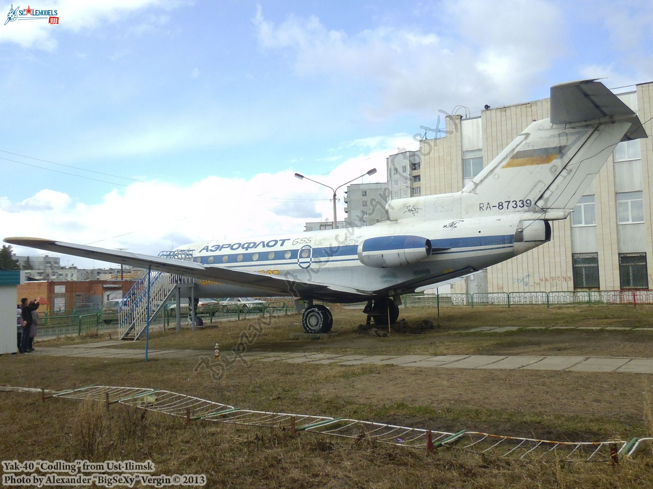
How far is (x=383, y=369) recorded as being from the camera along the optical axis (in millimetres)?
10227

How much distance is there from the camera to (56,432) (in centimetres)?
658

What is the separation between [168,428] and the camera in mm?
6312

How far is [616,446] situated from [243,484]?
329 centimetres

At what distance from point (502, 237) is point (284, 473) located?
37.2ft

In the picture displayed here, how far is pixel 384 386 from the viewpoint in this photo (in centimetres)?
849

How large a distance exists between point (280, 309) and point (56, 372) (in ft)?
71.2

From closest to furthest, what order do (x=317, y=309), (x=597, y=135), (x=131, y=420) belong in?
(x=131, y=420), (x=597, y=135), (x=317, y=309)

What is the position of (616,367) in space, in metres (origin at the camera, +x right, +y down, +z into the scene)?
(5.14, 2.18, 8.97)

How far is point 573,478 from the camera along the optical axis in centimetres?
401

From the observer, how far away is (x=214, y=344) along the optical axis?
683 inches

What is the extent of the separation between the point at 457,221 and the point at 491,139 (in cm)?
2312

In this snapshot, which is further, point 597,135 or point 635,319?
point 635,319

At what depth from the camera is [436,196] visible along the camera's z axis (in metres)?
16.5

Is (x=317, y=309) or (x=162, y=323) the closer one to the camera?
(x=317, y=309)

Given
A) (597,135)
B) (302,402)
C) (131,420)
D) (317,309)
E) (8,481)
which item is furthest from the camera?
(317,309)

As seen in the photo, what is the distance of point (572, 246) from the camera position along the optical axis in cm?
3391

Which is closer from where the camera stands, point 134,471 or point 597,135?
point 134,471

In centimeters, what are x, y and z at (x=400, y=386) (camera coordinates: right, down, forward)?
(123, 236, 836)

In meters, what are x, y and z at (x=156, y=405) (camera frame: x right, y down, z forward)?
(-2.60, 2.46, 7.73)

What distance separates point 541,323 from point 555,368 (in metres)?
10.4

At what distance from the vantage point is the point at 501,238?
14.5 meters

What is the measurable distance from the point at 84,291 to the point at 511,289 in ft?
146
